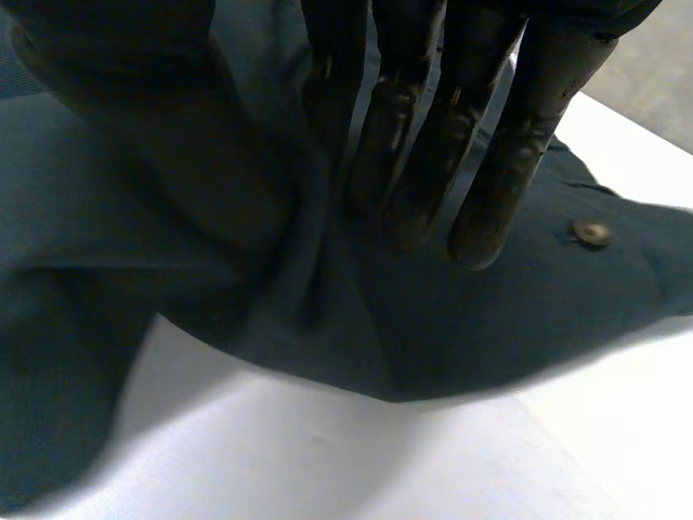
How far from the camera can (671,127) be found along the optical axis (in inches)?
21.32

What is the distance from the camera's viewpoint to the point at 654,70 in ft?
1.77

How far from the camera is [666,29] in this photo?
0.52m

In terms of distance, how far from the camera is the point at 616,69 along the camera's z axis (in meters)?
0.57

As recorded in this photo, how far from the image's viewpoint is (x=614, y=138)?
49.9 cm

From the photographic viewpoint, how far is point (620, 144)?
49.1cm

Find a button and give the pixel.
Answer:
(590, 232)

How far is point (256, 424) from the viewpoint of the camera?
21.5 centimetres
